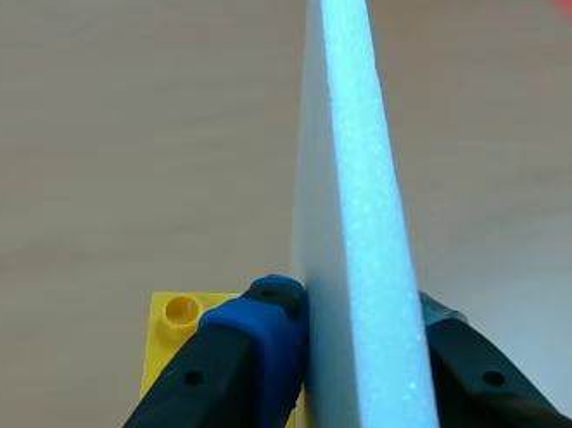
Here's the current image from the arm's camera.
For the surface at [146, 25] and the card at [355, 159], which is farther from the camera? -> the surface at [146, 25]
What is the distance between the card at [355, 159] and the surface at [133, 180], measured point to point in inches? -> about 8.1 inches
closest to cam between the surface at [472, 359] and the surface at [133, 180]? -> the surface at [472, 359]
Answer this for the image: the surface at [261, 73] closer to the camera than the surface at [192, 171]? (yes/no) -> no
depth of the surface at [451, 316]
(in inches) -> about 4.5 inches
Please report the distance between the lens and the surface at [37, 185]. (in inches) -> about 11.3 inches
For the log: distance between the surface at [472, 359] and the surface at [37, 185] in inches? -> about 9.1 inches
